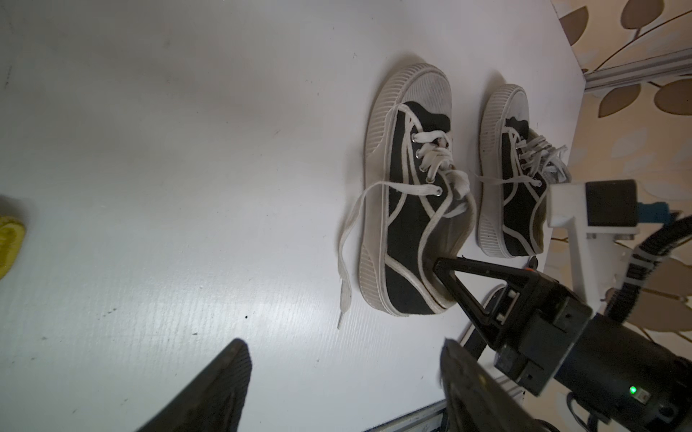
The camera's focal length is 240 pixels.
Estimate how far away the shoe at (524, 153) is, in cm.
33.1
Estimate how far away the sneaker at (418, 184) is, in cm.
22.8
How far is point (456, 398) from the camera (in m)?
0.082
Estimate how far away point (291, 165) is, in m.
0.209
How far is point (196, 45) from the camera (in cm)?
16.3
